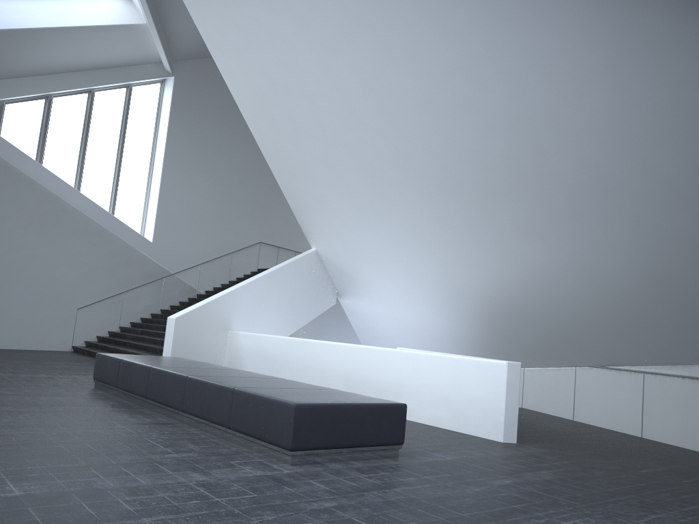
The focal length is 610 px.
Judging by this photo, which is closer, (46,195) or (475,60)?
(475,60)

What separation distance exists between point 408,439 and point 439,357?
74.1 inches

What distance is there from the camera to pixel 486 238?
11.1m

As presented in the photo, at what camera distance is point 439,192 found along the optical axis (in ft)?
36.7

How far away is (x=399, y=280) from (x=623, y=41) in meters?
9.39

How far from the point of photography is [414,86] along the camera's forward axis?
955cm

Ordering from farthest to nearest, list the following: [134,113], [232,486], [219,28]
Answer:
[134,113]
[219,28]
[232,486]

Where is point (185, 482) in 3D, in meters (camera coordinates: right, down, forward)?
(-1.26, 1.70, 4.66)

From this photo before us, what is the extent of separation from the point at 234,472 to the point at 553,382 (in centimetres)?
925

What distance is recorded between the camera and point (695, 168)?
6.98m

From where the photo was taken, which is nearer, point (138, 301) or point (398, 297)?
point (398, 297)

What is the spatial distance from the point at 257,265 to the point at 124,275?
614cm

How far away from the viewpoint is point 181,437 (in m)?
6.43

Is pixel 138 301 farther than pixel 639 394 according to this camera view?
Yes

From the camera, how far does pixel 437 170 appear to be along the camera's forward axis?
10745 millimetres

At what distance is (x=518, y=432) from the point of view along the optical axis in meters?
9.38

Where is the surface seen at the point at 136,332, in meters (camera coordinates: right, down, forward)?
(-6.43, 2.13, 18.24)

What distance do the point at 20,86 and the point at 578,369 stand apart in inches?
630

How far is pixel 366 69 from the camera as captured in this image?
10.2m

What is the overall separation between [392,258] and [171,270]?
955 centimetres

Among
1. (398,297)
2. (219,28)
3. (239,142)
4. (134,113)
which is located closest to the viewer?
(219,28)

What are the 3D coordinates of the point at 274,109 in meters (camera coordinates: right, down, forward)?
(-1.68, -3.43, 13.61)

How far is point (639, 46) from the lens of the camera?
6.44m
